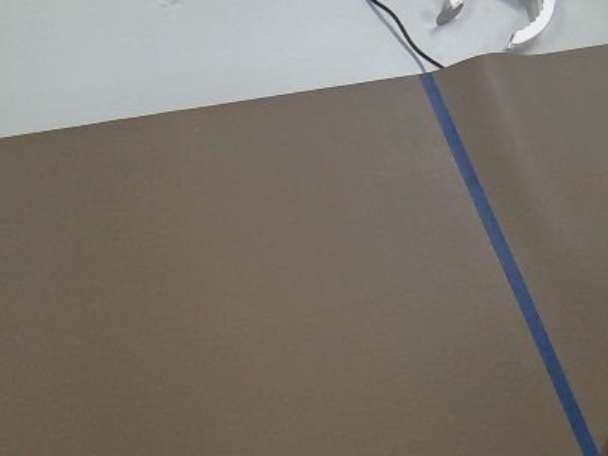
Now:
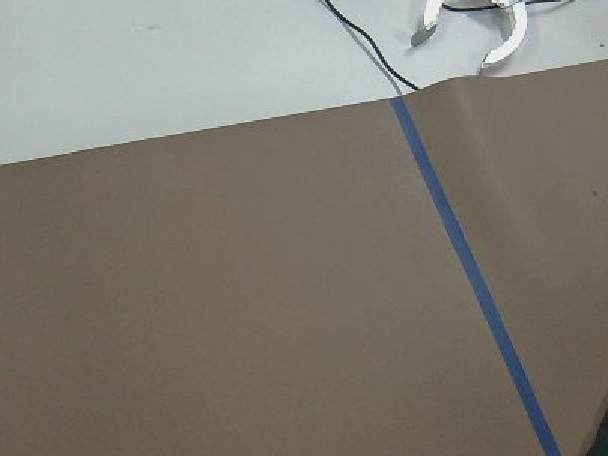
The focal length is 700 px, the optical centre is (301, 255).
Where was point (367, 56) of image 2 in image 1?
[392, 34]
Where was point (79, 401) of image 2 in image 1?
[104, 373]
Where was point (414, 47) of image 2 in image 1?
[440, 26]
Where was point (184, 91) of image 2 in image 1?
[206, 66]
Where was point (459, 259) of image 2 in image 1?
[489, 238]
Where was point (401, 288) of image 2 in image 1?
[430, 266]
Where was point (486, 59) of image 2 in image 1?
[513, 39]
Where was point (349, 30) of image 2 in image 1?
[374, 8]
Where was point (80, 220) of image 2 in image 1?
[105, 191]
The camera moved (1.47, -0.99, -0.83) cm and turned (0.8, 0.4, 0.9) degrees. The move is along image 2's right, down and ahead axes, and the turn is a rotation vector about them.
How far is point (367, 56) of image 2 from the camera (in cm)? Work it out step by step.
Same point in image 1: (392, 34)
Lens distortion: small
Corrected for the turn = (392, 34) rotated by (-0.8, -0.4, -0.9) degrees = (383, 44)
Parallax in x = 383 - 367 = 16 px
Pixels from centre = 383 - 301 = 82 px
Depth = (focal length * move right - pixels from centre * move ahead) / parallax = (700 * 1.47 - 82 * (-0.83)) / 16 = (1029 - (-68.06)) / 16 = 1097.06 / 16 = 68.6 cm
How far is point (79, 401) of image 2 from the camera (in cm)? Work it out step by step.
Same point in image 1: (104, 373)
Lens distortion: small
Corrected for the turn = (104, 373) rotated by (-0.8, -0.4, -0.9) degrees = (100, 386)
Parallax in x = 100 - 79 = 21 px
Pixels from centre = 100 - 301 = -201 px
Depth = (focal length * move right - pixels from centre * move ahead) / parallax = (700 * 1.47 - (-201) * (-0.83)) / 21 = (1029 - 166.83) / 21 = 862.17 / 21 = 41.1 cm
